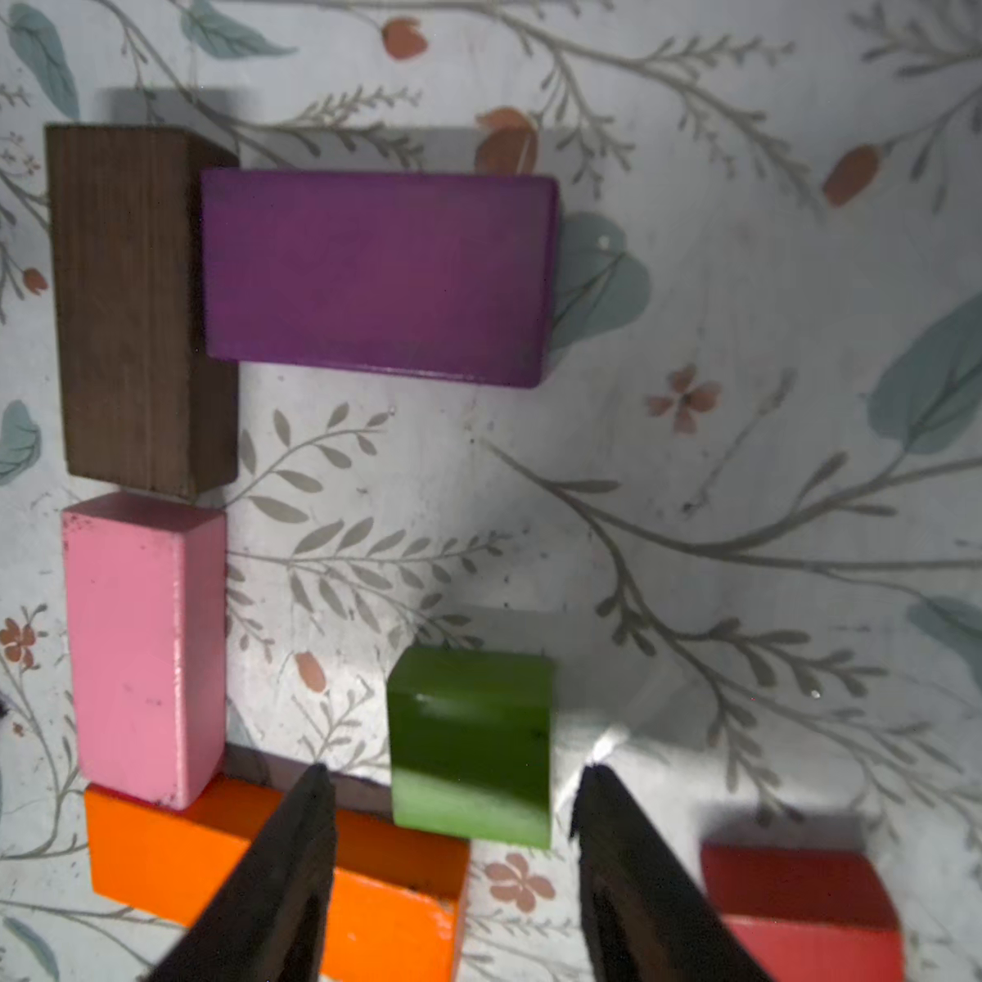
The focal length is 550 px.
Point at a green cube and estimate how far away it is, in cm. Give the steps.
Pixel: (471, 739)
Opposite edges: (389, 745), (551, 749)
Size in the image = √((551 - 389)² + (749 - 745)²) = 162 px
Physical size ≈ 3.0 cm
Depth = focal length · physical size / size in the image = 550 · 3.0 / 162 = 10.2 cm
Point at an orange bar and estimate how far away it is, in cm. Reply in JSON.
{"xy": [177, 858], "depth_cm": 12.4}
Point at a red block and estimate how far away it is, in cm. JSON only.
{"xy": [799, 909], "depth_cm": 9.4}
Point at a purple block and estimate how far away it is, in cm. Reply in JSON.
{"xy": [377, 277], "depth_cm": 8.7}
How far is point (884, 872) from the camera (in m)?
0.101
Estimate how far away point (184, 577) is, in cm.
11.0
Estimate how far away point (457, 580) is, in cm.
11.0
